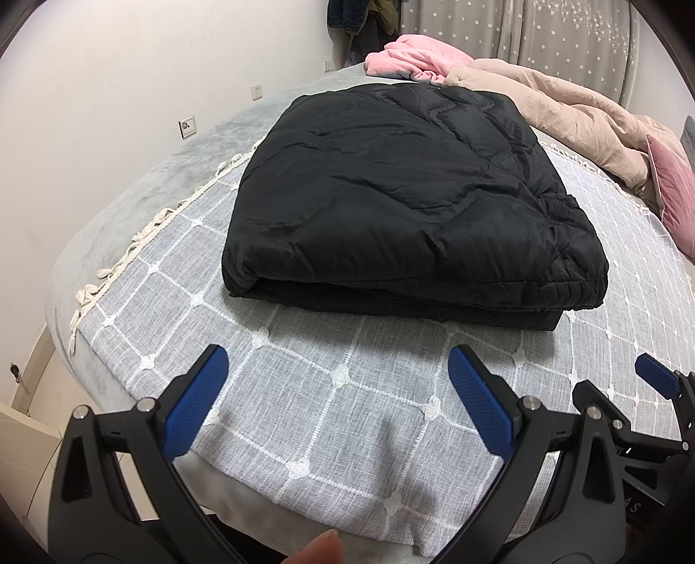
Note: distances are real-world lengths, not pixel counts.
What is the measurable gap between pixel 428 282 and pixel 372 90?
259 millimetres

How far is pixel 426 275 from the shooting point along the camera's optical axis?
0.16 meters

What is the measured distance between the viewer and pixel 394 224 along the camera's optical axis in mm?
154

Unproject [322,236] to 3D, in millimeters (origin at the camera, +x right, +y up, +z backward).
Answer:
(-11, 28, -159)

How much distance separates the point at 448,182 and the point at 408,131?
0.254 ft

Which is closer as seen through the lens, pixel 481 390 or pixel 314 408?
pixel 481 390

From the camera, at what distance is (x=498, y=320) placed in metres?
0.19

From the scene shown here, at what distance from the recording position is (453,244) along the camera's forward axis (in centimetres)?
14.6

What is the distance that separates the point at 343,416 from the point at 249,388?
0.238 feet

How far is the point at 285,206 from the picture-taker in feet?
0.58

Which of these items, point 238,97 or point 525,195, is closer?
point 525,195

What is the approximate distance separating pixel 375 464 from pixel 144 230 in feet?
1.08

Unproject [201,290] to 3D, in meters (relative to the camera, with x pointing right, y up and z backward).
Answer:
(-0.122, -0.006, -0.210)

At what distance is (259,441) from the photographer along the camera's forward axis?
0.519ft

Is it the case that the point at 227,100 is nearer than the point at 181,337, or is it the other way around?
the point at 181,337

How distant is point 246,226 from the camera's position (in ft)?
0.58

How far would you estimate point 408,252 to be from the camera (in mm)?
151

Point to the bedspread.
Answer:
(348, 391)
